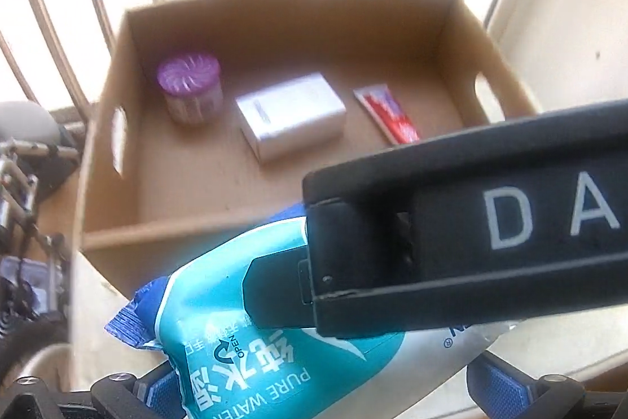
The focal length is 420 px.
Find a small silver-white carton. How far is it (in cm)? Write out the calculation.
Position in the image: (290, 116)
Endpoints: (244, 133), (339, 98)
Size in the image = sqrt((339 - 244)^2 + (133 - 98)^2) = 101 px
Actual size ≈ 10.0 cm
Distance = focal length * actual size / size in the image = 420 * 10.0 / 101 = 41.6 cm
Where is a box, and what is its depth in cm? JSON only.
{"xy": [168, 236], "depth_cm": 24.5}
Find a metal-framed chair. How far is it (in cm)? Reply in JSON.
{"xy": [0, 175], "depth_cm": 48.8}
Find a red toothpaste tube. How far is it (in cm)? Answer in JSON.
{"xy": [386, 109], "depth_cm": 42.5}
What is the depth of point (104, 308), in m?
0.325
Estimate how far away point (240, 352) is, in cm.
11.1
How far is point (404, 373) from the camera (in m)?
0.112
